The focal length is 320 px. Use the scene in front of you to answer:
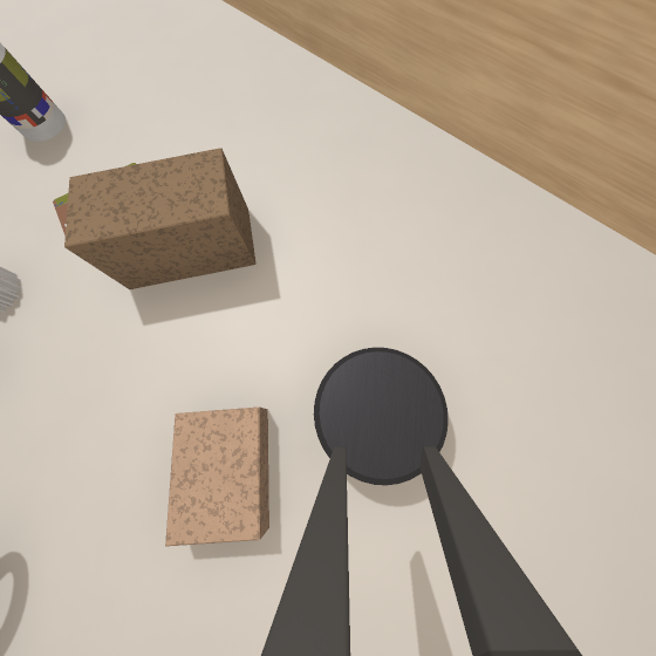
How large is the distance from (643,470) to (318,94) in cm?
42.3

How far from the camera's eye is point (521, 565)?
0.201m

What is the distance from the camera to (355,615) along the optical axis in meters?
0.197

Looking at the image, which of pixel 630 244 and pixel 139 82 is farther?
pixel 139 82

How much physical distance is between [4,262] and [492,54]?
0.524m

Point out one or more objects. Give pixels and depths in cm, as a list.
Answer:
- can (381, 414): 19.9 cm
- box (219, 477): 20.0 cm

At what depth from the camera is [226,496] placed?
197 mm

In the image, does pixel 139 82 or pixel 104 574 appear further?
pixel 139 82

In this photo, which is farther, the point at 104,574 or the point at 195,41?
the point at 195,41

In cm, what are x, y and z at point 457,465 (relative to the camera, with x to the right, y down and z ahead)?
(8.9, 9.5, 22.0)

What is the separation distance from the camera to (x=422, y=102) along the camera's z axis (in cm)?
43.4

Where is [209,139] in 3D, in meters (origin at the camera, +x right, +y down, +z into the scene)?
(-0.120, -0.190, 0.322)

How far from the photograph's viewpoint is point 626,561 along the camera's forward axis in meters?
0.198

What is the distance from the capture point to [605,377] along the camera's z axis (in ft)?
0.763

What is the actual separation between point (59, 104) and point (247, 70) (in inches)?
8.23

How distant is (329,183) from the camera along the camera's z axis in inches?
11.74

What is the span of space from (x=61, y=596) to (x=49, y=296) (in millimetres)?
224

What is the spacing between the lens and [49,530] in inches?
8.67
